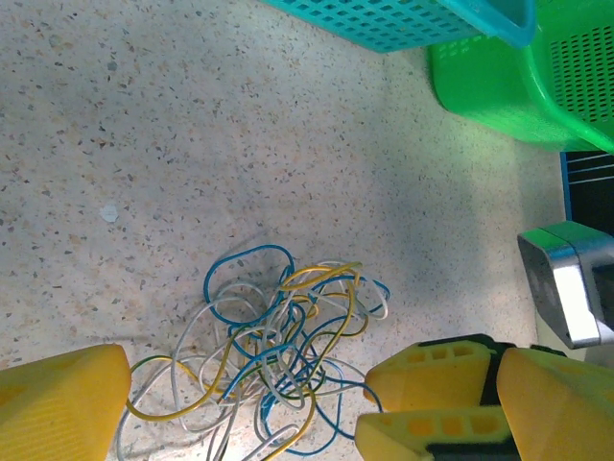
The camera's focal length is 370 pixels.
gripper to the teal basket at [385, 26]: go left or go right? right
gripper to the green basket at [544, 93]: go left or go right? right
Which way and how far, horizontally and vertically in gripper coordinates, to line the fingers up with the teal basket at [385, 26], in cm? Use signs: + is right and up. [4.7, 8.1]
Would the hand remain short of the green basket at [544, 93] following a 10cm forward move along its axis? Yes.
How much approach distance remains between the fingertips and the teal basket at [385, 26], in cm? 21.5
